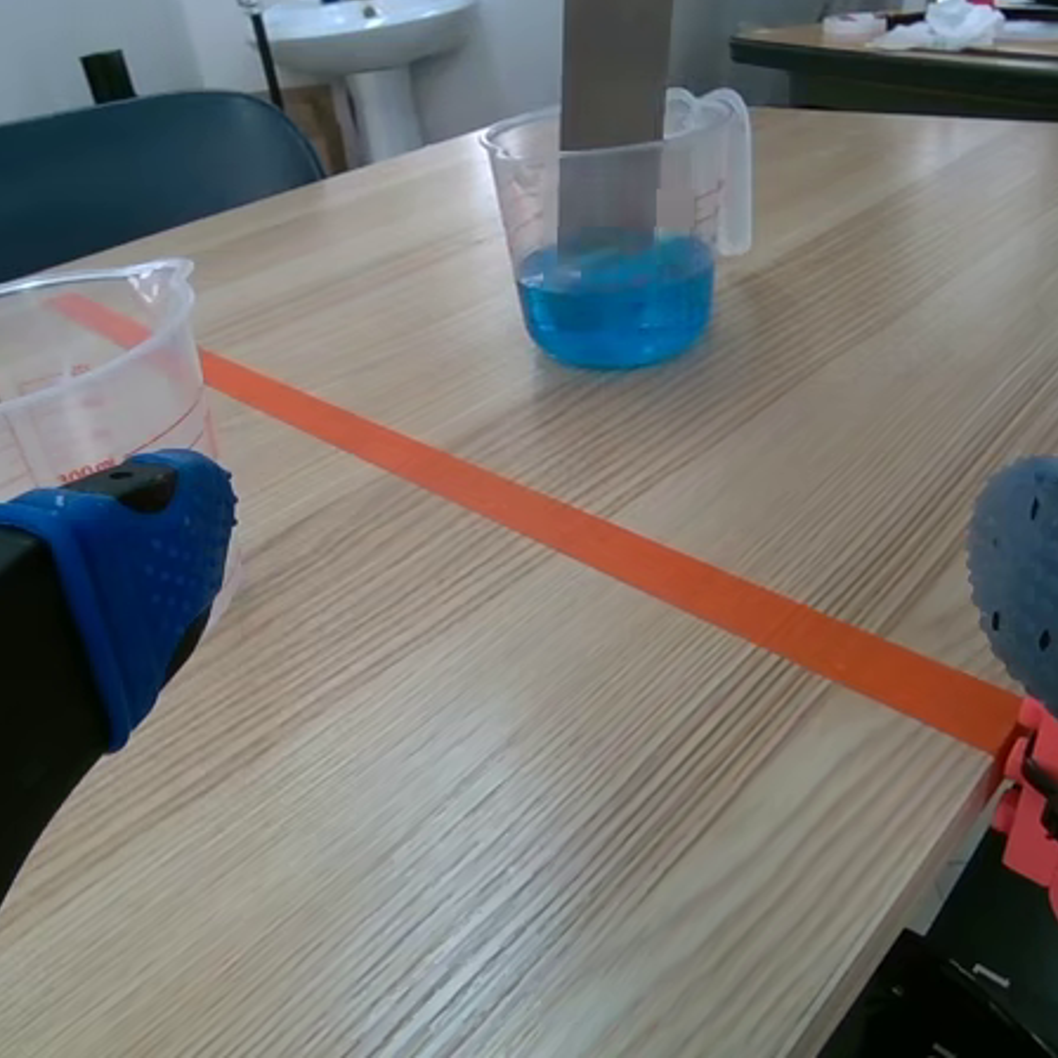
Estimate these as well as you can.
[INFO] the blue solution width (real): 72 mm
